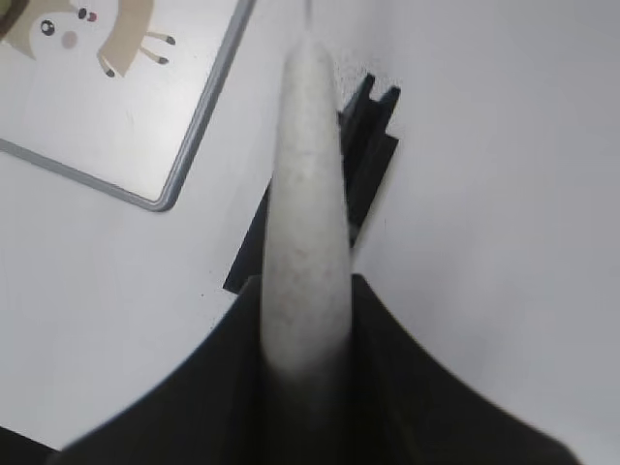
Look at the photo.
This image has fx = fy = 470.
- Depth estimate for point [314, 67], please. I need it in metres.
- 0.105 metres
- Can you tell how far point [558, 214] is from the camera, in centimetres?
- 37.9 centimetres
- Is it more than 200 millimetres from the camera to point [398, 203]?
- yes
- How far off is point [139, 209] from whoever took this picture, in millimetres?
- 361 millimetres
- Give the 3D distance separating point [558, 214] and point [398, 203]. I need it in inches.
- 5.0 inches
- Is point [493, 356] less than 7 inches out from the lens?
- no
